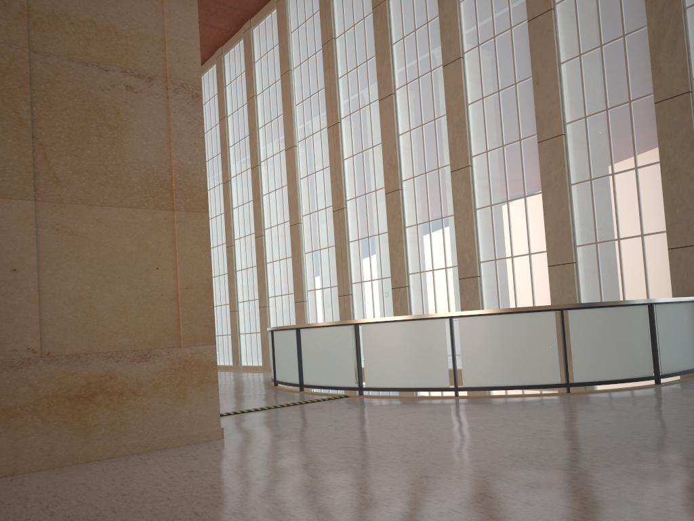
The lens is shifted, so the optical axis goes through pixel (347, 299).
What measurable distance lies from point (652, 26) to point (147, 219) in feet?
41.9

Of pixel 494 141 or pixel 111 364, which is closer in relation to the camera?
pixel 111 364

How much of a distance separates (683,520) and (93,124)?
8.39 meters

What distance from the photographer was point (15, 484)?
703cm

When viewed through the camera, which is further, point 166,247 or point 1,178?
point 166,247

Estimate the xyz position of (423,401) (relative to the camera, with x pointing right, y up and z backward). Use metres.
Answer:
(1.55, -2.05, -12.07)

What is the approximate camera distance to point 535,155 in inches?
675

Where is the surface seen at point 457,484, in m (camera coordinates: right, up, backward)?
(1.06, -1.77, -5.76)

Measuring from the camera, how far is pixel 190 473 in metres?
6.99

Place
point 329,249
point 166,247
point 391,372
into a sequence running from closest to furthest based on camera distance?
point 166,247
point 391,372
point 329,249

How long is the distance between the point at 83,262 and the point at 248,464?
143 inches

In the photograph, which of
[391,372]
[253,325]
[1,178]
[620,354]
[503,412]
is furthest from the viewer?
[253,325]

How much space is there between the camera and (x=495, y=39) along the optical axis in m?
18.1

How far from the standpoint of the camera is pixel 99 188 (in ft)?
27.9

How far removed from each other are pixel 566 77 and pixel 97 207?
1319cm

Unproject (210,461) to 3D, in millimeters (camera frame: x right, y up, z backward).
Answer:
(-1726, -2043, -7581)

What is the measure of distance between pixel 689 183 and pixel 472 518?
39.8 feet

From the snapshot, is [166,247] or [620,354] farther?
[620,354]

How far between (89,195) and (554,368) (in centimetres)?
893

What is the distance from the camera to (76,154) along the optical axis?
834 cm

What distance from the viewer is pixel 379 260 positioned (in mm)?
22699

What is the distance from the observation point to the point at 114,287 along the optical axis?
8.50 metres

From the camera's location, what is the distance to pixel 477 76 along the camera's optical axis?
18.7 metres
